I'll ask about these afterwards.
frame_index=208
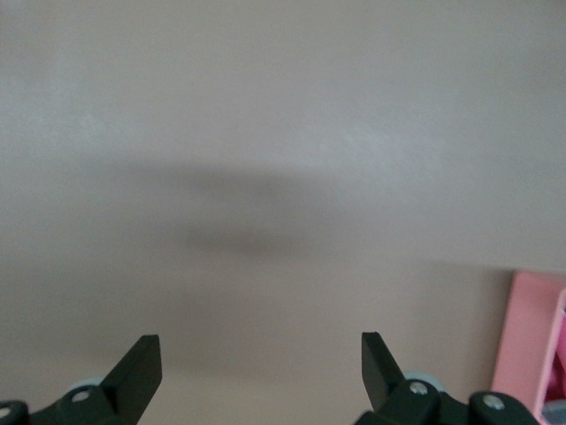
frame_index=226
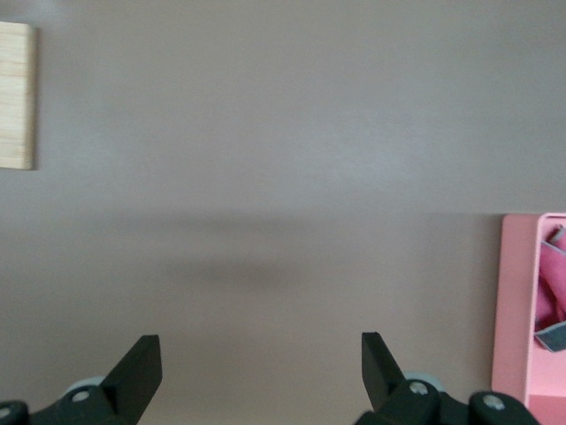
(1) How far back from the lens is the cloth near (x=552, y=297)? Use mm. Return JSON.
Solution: {"answer_mm": 533}
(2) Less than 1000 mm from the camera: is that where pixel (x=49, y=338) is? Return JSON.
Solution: {"answer": true}
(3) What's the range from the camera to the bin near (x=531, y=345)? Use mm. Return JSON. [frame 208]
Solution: {"answer_mm": 417}
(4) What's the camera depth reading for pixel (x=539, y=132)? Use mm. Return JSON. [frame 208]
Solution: {"answer_mm": 449}
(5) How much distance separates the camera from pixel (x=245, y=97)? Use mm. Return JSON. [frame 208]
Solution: {"answer_mm": 469}
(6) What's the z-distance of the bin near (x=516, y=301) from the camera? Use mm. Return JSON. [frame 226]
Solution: {"answer_mm": 497}
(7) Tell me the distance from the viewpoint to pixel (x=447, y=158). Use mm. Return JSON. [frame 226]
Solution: {"answer_mm": 544}
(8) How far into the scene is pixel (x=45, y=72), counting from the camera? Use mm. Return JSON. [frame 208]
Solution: {"answer_mm": 481}
